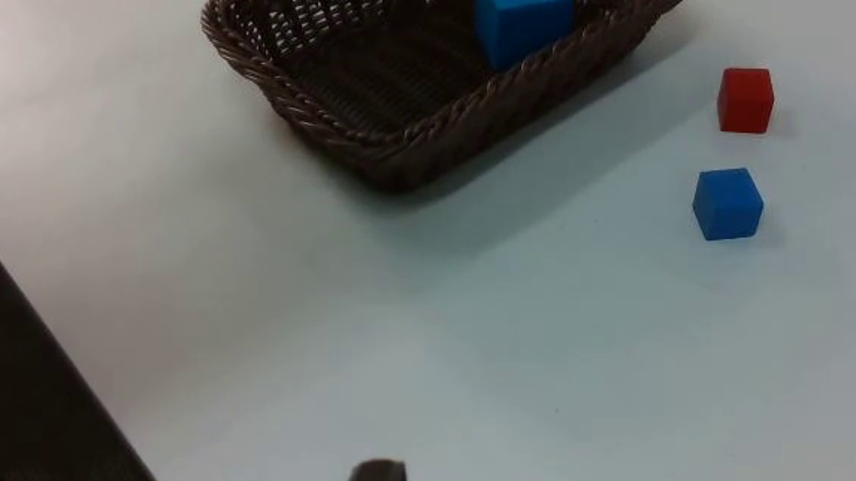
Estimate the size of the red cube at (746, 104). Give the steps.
True size ≈ 3.9 cm
Edge pixels: (746, 69), (746, 132)
Apparent size = 132 − 69 = 63 px
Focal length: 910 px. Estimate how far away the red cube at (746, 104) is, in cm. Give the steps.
Depth = focal length × true size ÷ apparent size = 910 × 3.9 ÷ 63 = 56.3 cm
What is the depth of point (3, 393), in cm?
139.8
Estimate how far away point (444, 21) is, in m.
0.656
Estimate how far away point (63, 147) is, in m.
0.584
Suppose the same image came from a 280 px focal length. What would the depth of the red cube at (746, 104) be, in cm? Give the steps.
Depth = focal length × true size ÷ apparent size = 280 × 3.9 ÷ 63 = 17.3 cm
